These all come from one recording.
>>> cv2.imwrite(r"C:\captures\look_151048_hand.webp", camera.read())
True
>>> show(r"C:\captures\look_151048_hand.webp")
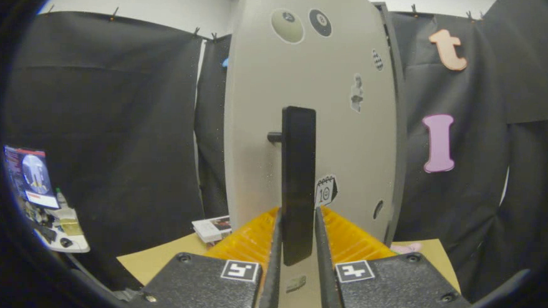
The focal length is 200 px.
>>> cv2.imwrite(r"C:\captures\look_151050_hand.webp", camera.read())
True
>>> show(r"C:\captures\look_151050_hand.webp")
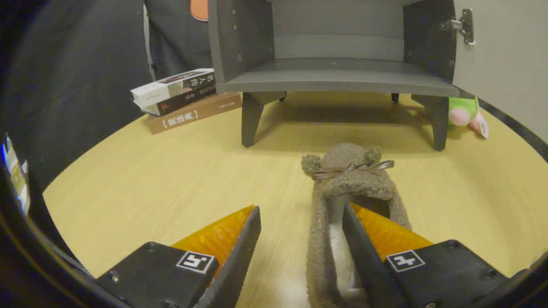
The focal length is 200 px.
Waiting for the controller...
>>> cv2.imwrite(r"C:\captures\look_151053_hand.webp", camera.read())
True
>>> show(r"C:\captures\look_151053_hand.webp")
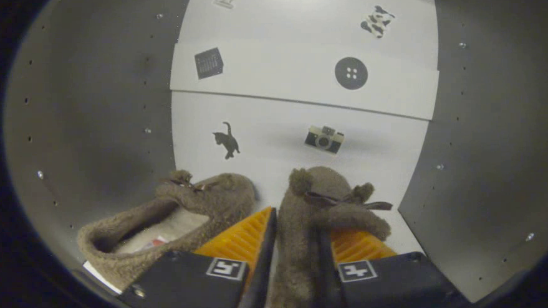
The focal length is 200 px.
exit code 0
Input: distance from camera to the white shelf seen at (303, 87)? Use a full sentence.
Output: In camera coordinates, the white shelf seen at (303, 87) has a depth of 0.7 ft.
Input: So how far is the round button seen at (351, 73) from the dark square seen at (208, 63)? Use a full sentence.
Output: The actual distance between the round button seen at (351, 73) and the dark square seen at (208, 63) is close to 0.6 ft.
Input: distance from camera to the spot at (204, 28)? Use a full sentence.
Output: Looking through the camera, the spot at (204, 28) is about 0.7 ft away.
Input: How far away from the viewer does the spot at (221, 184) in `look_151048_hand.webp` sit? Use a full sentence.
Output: The depth of the spot at (221, 184) in `look_151048_hand.webp` is 4.0 ft.
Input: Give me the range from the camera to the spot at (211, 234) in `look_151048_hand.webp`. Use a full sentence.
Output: The spot at (211, 234) in `look_151048_hand.webp` appears at a camera distance of 2.5 ft.
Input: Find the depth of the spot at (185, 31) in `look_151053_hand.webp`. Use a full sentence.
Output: Seen from the camera, the spot at (185, 31) in `look_151053_hand.webp` lies at a depth of 0.7 ft.
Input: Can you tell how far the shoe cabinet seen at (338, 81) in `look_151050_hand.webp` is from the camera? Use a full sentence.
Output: The distance from the camera to the shoe cabinet seen at (338, 81) in `look_151050_hand.webp` comes out to 0.7 ft.
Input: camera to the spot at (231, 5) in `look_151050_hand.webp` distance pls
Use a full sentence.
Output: The picture puts the spot at (231, 5) in `look_151050_hand.webp` at a depth of 0.7 ft.
